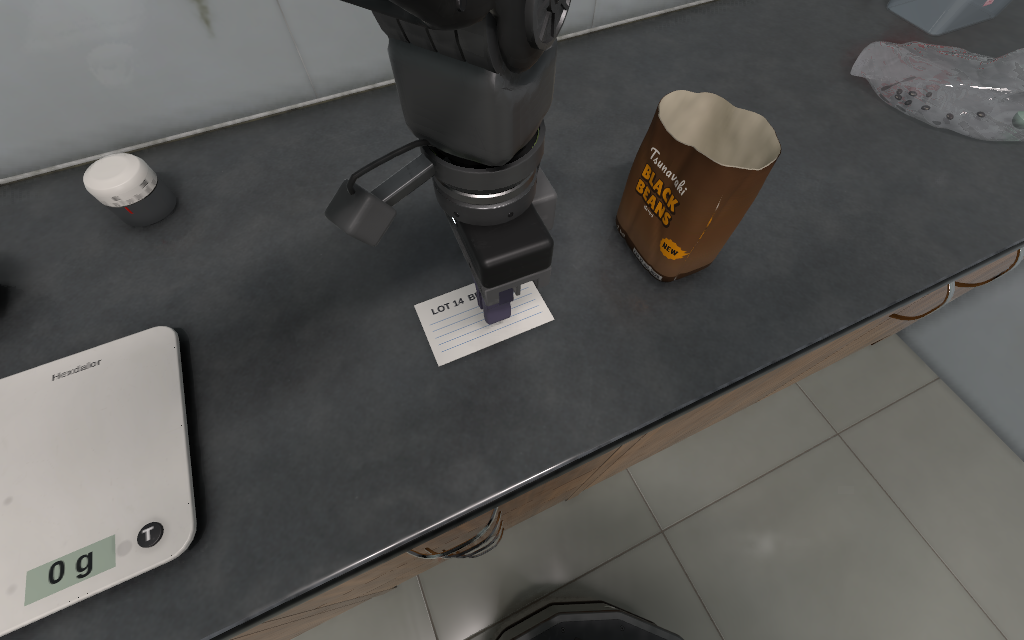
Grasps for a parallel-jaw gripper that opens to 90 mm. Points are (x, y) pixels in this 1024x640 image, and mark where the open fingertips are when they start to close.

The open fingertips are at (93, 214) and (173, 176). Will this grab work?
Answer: Yes

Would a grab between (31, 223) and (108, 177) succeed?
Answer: No

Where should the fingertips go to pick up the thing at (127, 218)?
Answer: [[95, 211], [165, 171]]

